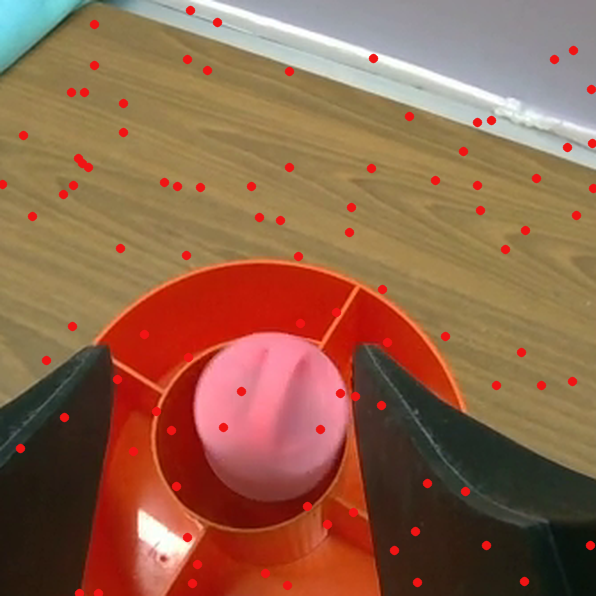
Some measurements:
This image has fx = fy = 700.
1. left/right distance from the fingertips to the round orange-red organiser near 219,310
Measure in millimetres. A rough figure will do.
9mm to the left
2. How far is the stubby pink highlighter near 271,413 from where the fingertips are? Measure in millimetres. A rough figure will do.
around 43mm
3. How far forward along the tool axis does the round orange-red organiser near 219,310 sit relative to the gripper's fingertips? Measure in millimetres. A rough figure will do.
around 96mm
